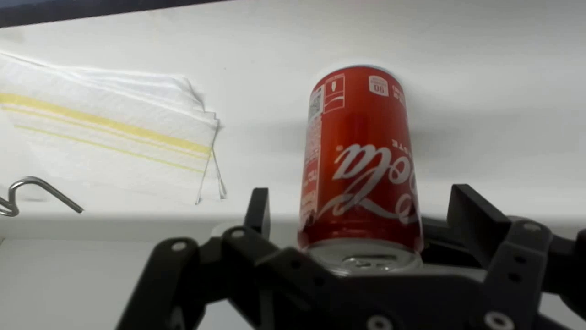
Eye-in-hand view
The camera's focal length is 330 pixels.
Prompt: Less than 30 cm from the camera: is that where the red can at (359, 155) is? (yes/no)
Response: yes

Prompt: Need depth of point (5, 28) from the camera. Roughly is fine.
Response: 19 cm

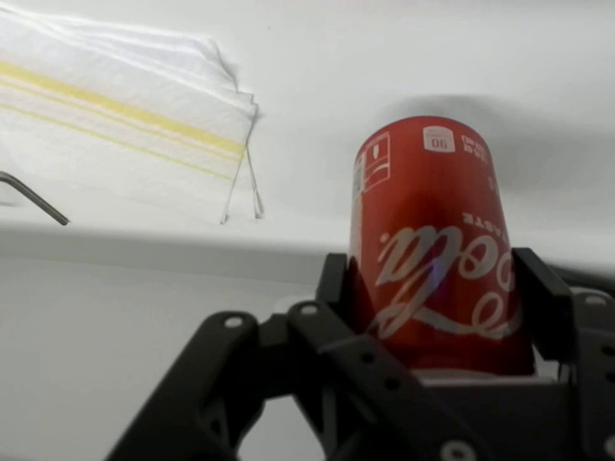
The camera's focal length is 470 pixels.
Prompt: Less than 40 cm from the camera: is that where the striped cloth at (113, 122) is? (yes/no)
Response: yes

Prompt: Need depth of point (180, 262) from the camera. Roughly is fine.
Response: 46 cm

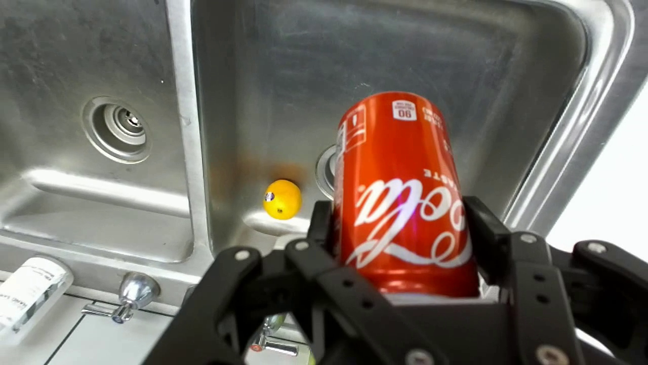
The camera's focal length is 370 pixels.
Prompt: Less than 20 cm from the camera: is that where point (339, 74) is? (yes/no)
Response: no

Prompt: Need depth of the fruit at (284, 199) from the camera. Roughly is fine.
Response: 55 cm

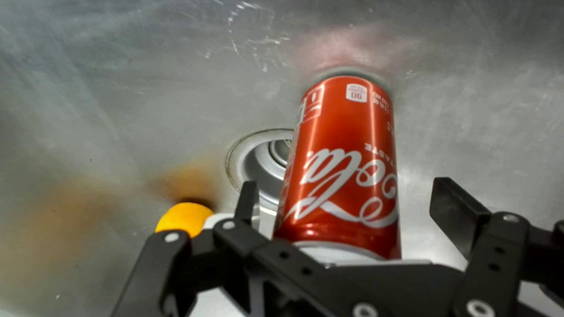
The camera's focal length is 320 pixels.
Prompt: Less than 10 cm from the camera: is that where point (269, 88) is? (yes/no)
Response: no

Prompt: Need depth of the can at (343, 167) from the camera. Roughly is fine.
Response: 14 cm

